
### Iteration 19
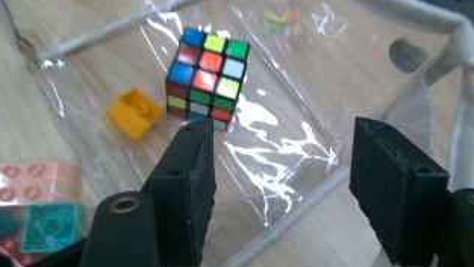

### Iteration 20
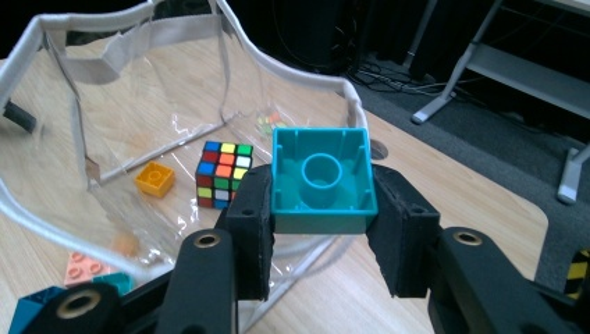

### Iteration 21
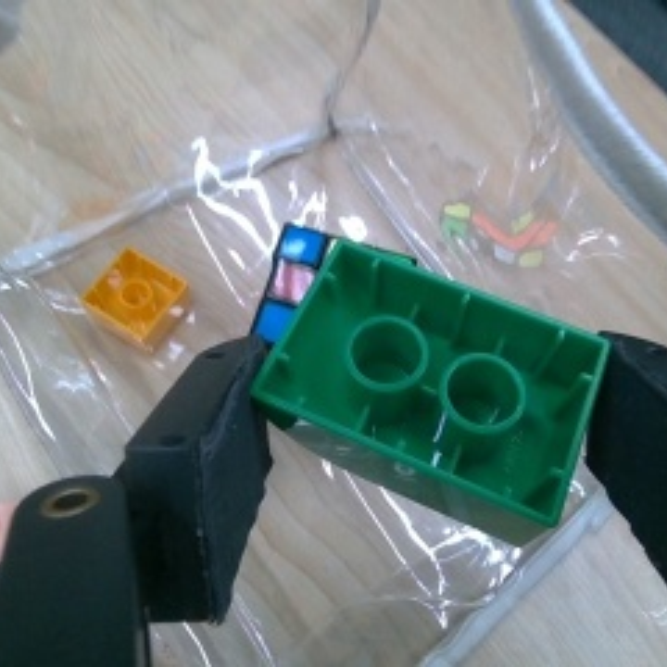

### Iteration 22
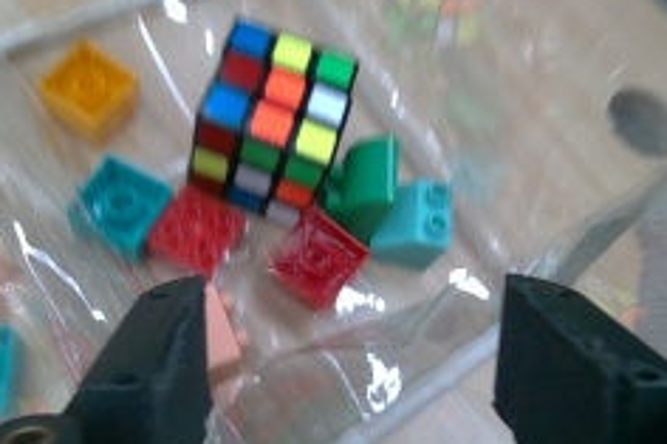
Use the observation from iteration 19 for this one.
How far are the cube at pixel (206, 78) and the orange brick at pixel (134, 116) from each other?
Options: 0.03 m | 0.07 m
0.07 m

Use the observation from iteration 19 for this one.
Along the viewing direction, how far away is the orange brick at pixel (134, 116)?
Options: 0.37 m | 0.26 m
0.26 m

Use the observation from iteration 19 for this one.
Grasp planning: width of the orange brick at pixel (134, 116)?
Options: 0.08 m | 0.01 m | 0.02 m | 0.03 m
0.03 m

